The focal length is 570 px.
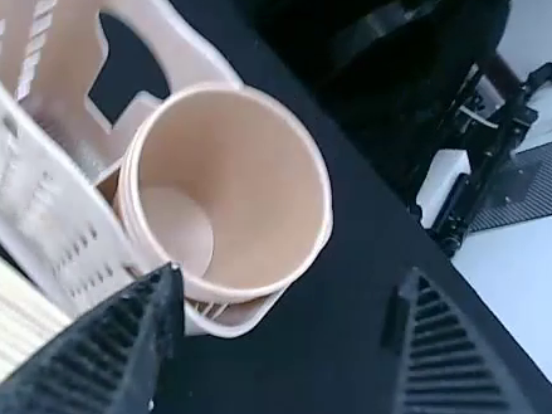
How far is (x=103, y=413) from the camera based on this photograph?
8.7 centimetres

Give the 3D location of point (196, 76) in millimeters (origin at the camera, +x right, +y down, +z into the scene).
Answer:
(-31, -51, 220)

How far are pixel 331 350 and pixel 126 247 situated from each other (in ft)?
0.750

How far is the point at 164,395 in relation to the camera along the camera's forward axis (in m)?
0.330

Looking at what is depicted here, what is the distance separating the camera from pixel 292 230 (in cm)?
21.4

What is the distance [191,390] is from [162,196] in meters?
0.144

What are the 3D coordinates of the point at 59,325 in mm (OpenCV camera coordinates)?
(-118, 65, 306)

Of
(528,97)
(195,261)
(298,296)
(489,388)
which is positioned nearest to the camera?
(489,388)

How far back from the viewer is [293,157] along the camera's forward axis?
20.9 cm

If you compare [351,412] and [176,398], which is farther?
[351,412]

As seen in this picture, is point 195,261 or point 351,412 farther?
point 351,412

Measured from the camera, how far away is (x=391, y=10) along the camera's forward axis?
90.7 cm

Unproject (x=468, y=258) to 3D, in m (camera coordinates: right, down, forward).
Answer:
(0.292, 0.078, 0.904)

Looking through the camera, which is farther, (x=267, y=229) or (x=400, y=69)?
(x=400, y=69)

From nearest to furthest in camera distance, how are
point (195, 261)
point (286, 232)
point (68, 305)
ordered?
point (286, 232)
point (195, 261)
point (68, 305)

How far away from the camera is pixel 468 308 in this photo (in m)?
0.454

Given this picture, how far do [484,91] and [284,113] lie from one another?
0.924 m

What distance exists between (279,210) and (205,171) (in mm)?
39

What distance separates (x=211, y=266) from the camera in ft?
0.832

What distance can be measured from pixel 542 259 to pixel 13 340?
0.726 metres

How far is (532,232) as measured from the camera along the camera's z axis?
2.823 ft

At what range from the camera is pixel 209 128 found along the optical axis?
0.214m

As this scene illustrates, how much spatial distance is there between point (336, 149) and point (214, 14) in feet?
0.424
